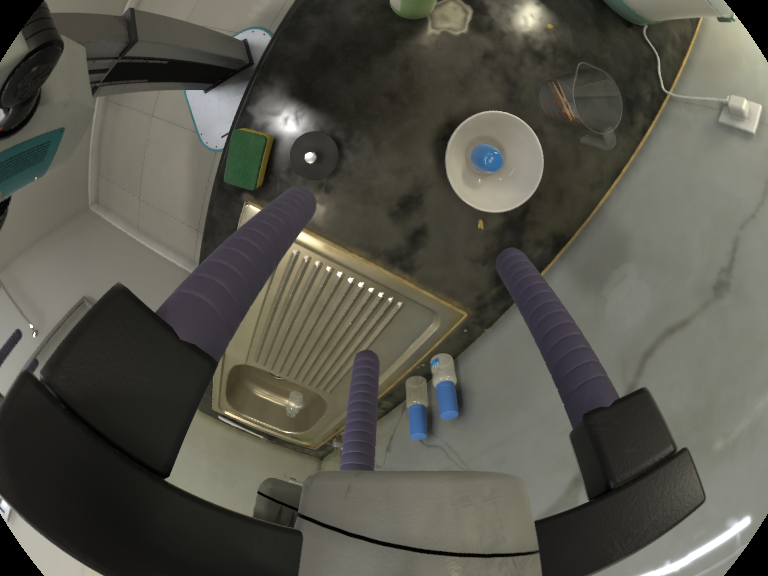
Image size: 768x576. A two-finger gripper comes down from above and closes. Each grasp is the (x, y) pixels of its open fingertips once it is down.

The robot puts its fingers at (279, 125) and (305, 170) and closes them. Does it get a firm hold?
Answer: No

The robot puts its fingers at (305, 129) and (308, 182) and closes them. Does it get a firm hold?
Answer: Yes

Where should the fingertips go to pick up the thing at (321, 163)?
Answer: [[304, 131], [326, 180]]

